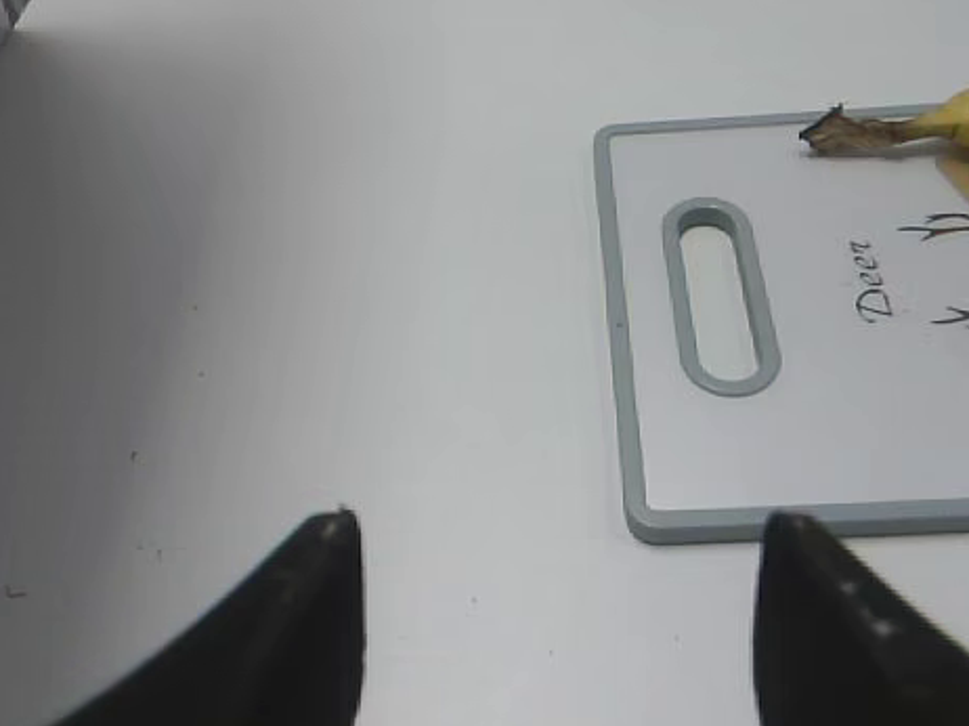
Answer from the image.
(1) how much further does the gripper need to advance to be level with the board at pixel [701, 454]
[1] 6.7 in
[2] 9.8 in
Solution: [2]
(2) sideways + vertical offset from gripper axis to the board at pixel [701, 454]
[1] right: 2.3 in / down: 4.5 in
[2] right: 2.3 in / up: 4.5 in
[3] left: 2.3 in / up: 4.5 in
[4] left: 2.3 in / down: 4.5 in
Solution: [1]
